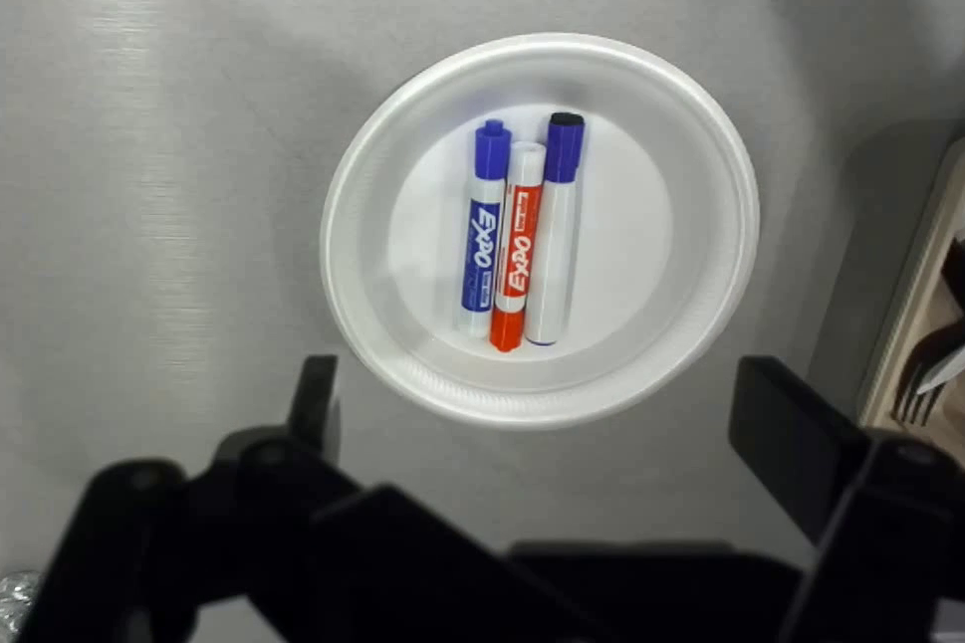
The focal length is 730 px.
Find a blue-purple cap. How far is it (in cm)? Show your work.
Pixel: (492, 133)
Endpoints: (492, 119), (492, 179)
Apparent span = 179 - 119 = 60 px
Actual span ~ 2.9 cm
Distance from the camera = focal length * actual span / apparent span = 730 * 2.9 / 60 = 35.3 cm
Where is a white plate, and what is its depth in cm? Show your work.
Pixel: (669, 208)
Endpoints: (322, 230), (757, 230)
Apparent span = 757 - 322 = 435 px
Actual span ~ 22.1 cm
Distance from the camera = focal length * actual span / apparent span = 730 * 22.1 / 435 = 37.1 cm
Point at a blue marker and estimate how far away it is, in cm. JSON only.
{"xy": [488, 176], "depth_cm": 37.0}
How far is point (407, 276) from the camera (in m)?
0.414
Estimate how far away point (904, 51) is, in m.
0.354
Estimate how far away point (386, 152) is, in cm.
36.6
